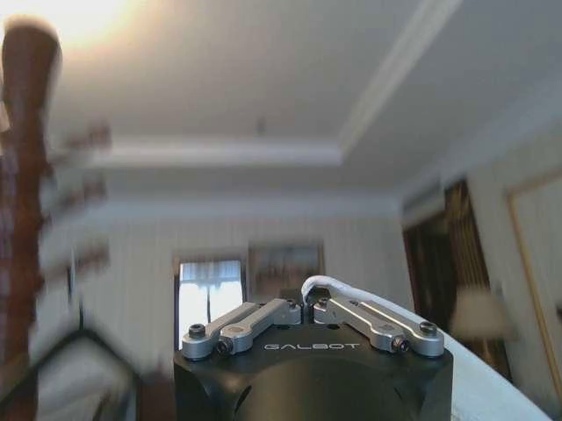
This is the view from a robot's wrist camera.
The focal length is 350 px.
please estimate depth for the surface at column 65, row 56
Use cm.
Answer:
The surface at column 65, row 56 is at a depth of 176 cm.
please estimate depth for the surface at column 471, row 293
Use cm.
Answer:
The surface at column 471, row 293 is at a depth of 244 cm.
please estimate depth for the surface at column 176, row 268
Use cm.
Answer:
The surface at column 176, row 268 is at a depth of 343 cm.
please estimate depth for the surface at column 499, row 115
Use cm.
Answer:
The surface at column 499, row 115 is at a depth of 244 cm.
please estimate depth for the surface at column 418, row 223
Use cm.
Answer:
The surface at column 418, row 223 is at a depth of 362 cm.
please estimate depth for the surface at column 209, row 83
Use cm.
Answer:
The surface at column 209, row 83 is at a depth of 206 cm.
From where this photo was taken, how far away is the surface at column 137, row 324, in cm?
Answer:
The distance from the camera to the surface at column 137, row 324 is 327 cm.
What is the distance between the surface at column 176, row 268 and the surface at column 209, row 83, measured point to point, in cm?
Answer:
The surface at column 176, row 268 and the surface at column 209, row 83 are 200 cm apart.
